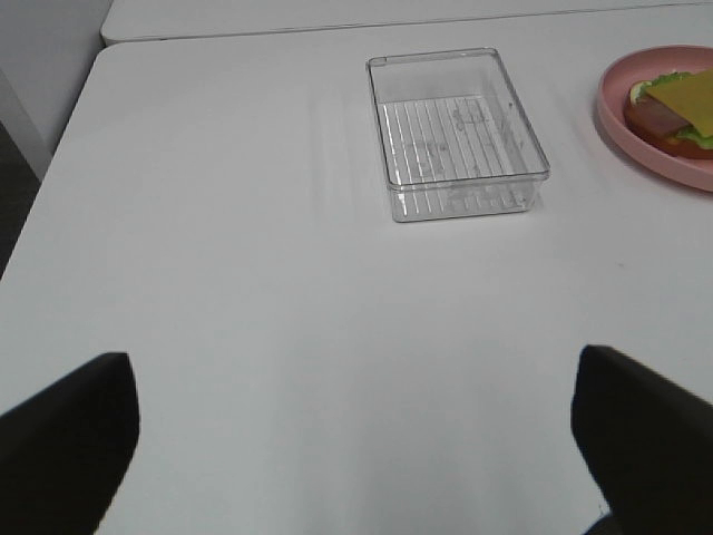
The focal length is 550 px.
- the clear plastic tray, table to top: 4.4cm
